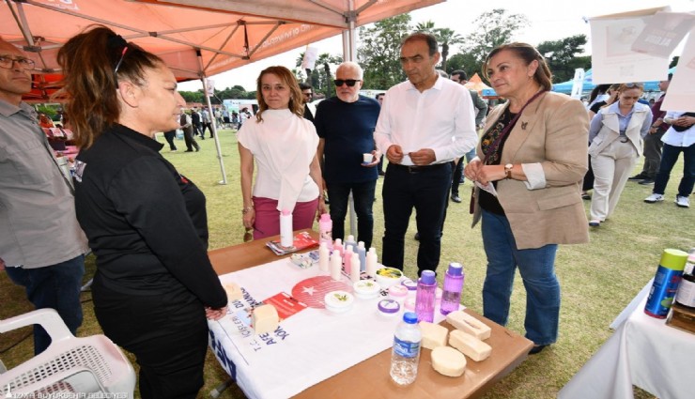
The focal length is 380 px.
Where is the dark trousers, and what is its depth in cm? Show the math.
Pixel: (426, 211)
Endpoints: (402, 268), (420, 167)
Span in the image = √((420 - 402)² + (268 - 167)²) = 103 px
True span ≈ 68.3 cm
Distance from the camera = focal length × true span / span in the image = 380 × 68.3 / 103 = 252.0 cm
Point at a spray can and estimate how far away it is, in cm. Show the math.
Pixel: (666, 283)
Endpoints: (654, 316), (677, 250)
Span in the image = √((677 - 654)² + (316 - 250)²) = 70 px
True span ≈ 24.0 cm
Distance from the camera = focal length × true span / span in the image = 380 × 24.0 / 70 = 130.3 cm
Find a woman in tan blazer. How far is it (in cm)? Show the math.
Pixel: (527, 187)
Endpoints: (530, 46), (532, 353)
Span in the image = √((532 - 530)² + (353 - 46)²) = 307 px
True span ≈ 141.4 cm
Distance from the camera = focal length × true span / span in the image = 380 × 141.4 / 307 = 175.0 cm
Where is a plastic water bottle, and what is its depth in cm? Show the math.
Pixel: (406, 350)
Endpoints: (402, 384), (410, 312)
Span in the image = √((410 - 402)² + (384 - 312)²) = 72 px
True span ≈ 21.8 cm
Distance from the camera = focal length × true span / span in the image = 380 × 21.8 / 72 = 115.1 cm
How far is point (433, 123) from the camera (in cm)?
235.5
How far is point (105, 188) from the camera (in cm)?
106.4
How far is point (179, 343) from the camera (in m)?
1.270
